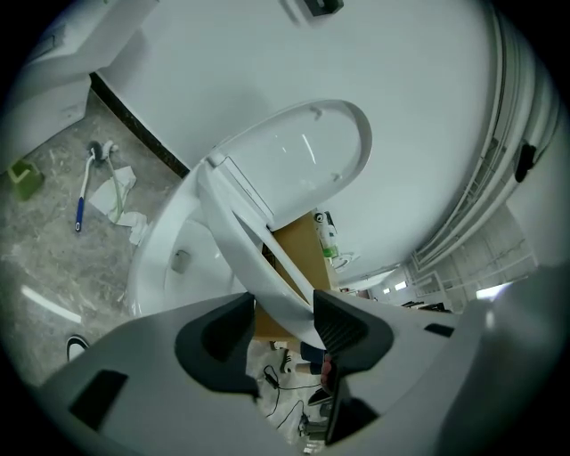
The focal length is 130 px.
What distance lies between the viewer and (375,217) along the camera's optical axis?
1187 mm

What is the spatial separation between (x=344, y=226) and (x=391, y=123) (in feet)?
3.086

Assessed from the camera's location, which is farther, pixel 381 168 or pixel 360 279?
pixel 360 279

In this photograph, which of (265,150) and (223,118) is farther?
(223,118)

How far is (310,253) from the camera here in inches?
20.02

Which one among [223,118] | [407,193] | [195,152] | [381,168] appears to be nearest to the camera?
[223,118]

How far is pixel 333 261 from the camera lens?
120.6cm

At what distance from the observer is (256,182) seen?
1.541ft

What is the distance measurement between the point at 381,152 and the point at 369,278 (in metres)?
3.614

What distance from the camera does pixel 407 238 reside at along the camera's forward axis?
1.638 metres

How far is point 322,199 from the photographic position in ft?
1.778

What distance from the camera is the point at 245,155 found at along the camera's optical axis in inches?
15.50

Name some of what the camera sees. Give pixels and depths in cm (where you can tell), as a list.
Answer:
- lid [303,157]: 43.8 cm
- seat [236,240]

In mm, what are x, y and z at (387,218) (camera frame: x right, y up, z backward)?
(1091, 102, -1215)

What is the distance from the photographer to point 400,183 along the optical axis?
84.1 centimetres

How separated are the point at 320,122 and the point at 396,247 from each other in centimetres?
239.4

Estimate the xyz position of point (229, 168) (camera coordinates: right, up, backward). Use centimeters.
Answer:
(-17.2, 18.7, -38.5)

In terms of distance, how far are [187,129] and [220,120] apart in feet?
0.611
